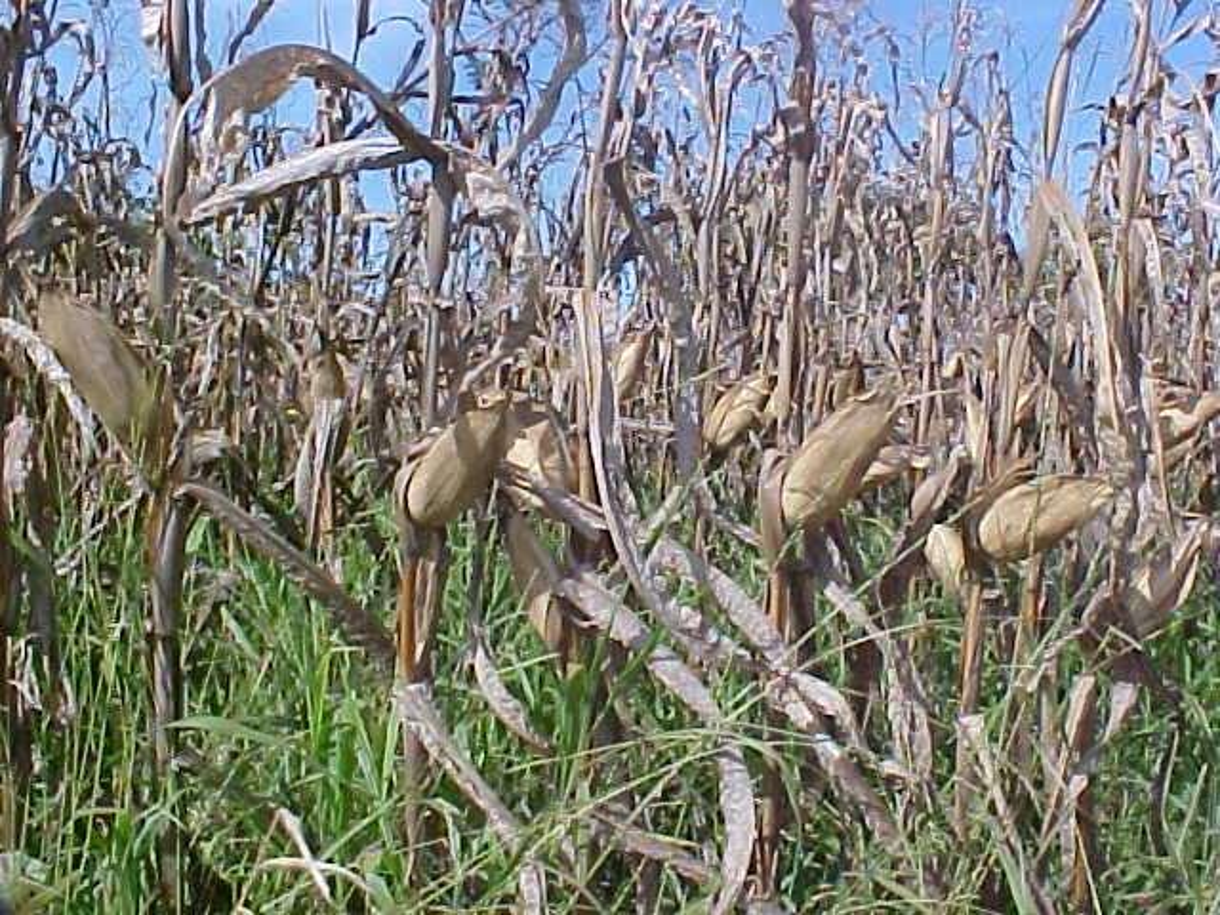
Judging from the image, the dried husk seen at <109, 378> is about 0.2 metres long.
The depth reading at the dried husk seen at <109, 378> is 3.0 metres.
